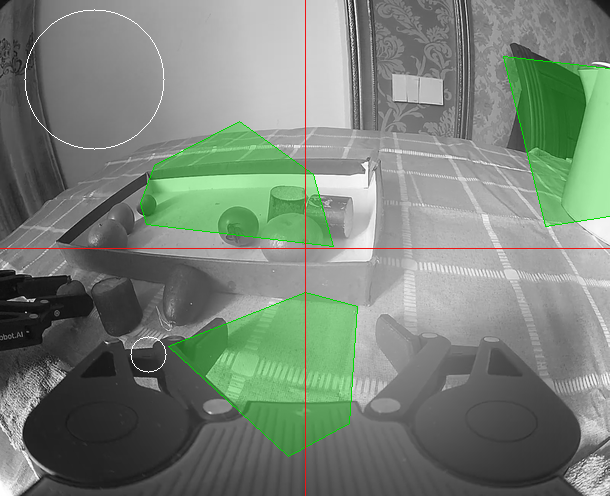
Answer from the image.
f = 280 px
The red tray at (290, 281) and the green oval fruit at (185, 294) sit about 67 millimetres from each other.
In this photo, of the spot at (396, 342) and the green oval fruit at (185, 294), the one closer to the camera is the spot at (396, 342).
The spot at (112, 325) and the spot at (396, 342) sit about 180 millimetres from each other.
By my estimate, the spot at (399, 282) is 195 millimetres from the camera.
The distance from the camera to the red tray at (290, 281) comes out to 174 millimetres.
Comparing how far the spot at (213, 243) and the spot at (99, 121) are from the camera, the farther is the spot at (99, 121).
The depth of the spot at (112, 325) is 162 millimetres.
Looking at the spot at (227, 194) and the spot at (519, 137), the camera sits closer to the spot at (227, 194).
